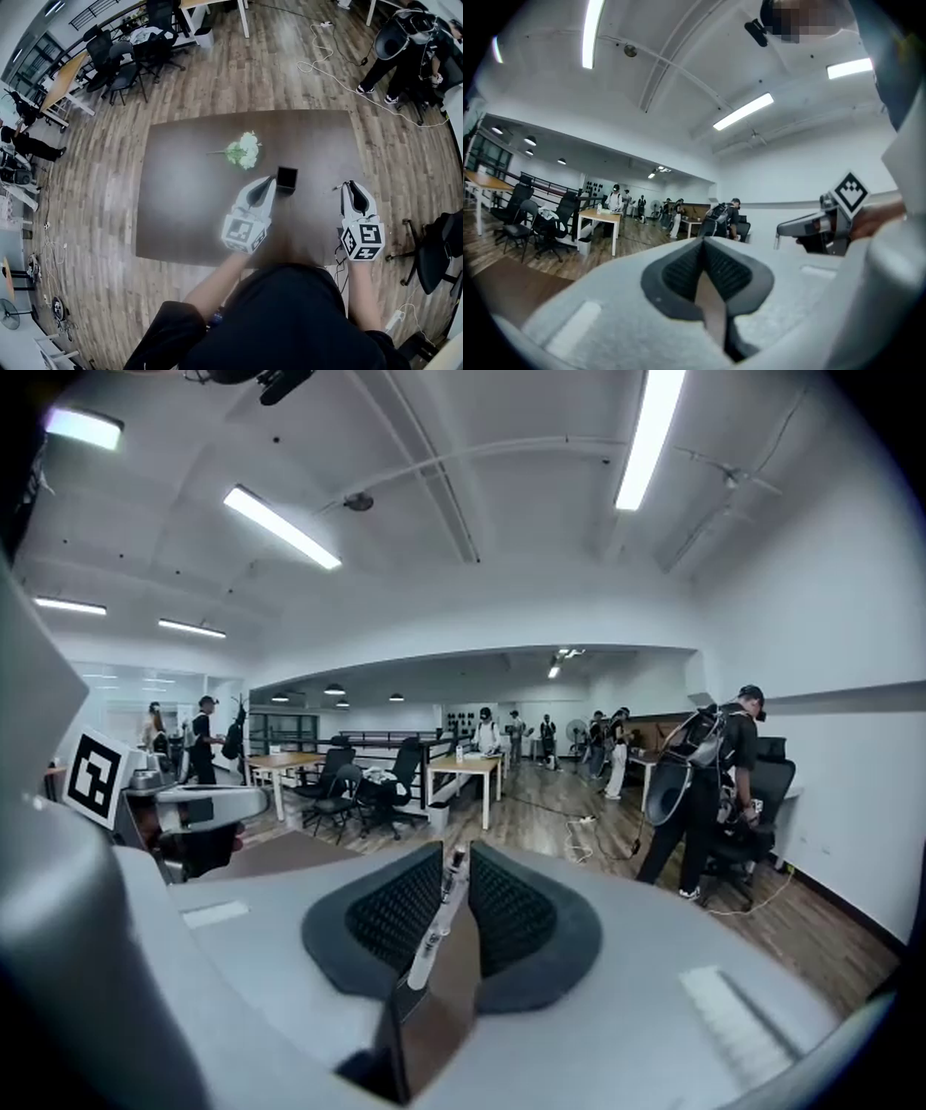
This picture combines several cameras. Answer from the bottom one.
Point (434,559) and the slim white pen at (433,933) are 346 centimeters apart.
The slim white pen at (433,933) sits 41 centimeters from the camera.
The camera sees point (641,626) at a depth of 190 centimeters.
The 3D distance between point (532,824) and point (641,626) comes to 256 centimeters.
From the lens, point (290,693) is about 464 centimeters away.
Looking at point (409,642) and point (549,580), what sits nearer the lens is point (549,580).
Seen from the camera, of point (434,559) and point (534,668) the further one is point (534,668).
